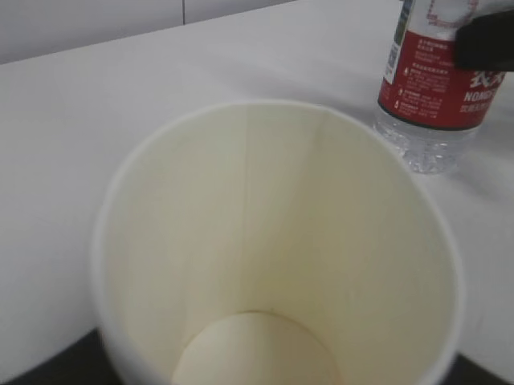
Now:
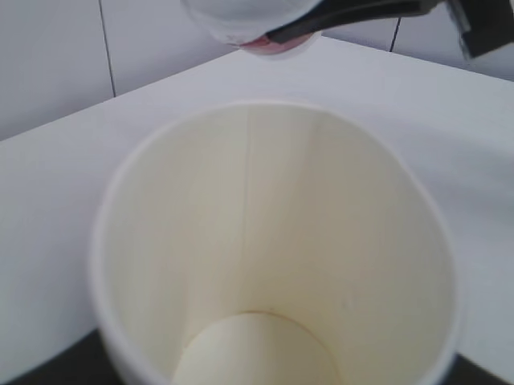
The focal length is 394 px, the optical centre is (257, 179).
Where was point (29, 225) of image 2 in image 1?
[114, 102]
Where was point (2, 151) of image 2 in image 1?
[90, 52]
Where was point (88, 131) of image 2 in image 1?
[161, 46]
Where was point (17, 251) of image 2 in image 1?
[104, 116]
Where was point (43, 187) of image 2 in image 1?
[124, 79]
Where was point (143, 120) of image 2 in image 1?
[208, 43]
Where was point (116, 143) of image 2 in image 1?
[184, 57]
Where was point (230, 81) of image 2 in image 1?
[289, 22]
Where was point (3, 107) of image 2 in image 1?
[93, 16]
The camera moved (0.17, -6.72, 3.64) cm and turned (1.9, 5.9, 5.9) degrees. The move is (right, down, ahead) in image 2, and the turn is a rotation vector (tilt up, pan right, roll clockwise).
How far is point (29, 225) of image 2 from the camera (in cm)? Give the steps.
Same point in image 1: (114, 102)
Lens distortion: small
Corrected for the turn = (114, 102) rotated by (-1.9, -5.9, -5.9) degrees = (60, 130)
Shift in y = 130 - 225 = -95 px
Pixels from centre = 130 - 179 = -49 px
Depth = (focal length × move down - pixels from centre × move ahead) / shift = (394 × (-6.72) - (-49) × 3.64) / (-95) = (-2647.68 - (-178.36)) / (-95) = -2469.32 / (-95) = 26.0 cm
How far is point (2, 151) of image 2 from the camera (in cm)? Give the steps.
Same point in image 1: (90, 52)
Lens distortion: small
Corrected for the turn = (90, 52) rotated by (-1.9, -5.9, -5.9) degrees = (29, 81)
Shift in y = 81 - 151 = -70 px
Pixels from centre = 81 - 179 = -98 px
Depth = (focal length × move down - pixels from centre × move ahead) / shift = (394 × (-6.72) - (-98) × 3.64) / (-70) = (-2647.68 - (-356.72)) / (-70) = -2290.96 / (-70) = 32.7 cm
